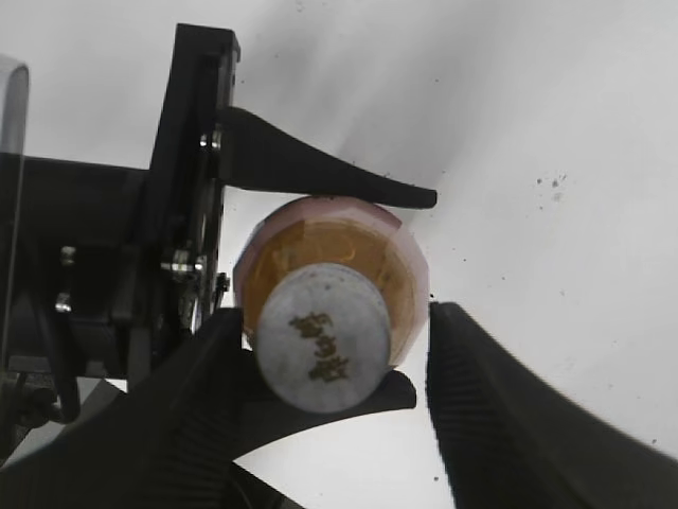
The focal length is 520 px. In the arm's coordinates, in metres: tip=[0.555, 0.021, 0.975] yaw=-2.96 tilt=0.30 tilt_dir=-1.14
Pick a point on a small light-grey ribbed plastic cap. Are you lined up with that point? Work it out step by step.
Small light-grey ribbed plastic cap: at (323, 335)
Going straight down, the gripper lands at: (336, 344)
Error right in the image ≈ -0.002 m
Error up in the image ≈ 0.006 m
Image right, in the arm's axes = (cos(yaw), sin(yaw)) = (cos(-2.96), sin(-2.96)) = (-0.984, -0.181)
Image up, in the arm's axes = (-sin(yaw), cos(yaw)) = (0.181, -0.984)
Move = error right × image right + error up × image up = -0.002 × (-0.984, -0.181) + 0.006 × (0.181, -0.984) = (0.003, -0.006) m
New position = tip + move = (0.555, 0.021) + (0.003, -0.006) = (0.558, 0.015) m
Distance to move = √(0.003² + (-0.006)²) = 0.007 m
Lined up (within 0.02 m)? 0.007 < 0.02, so yes
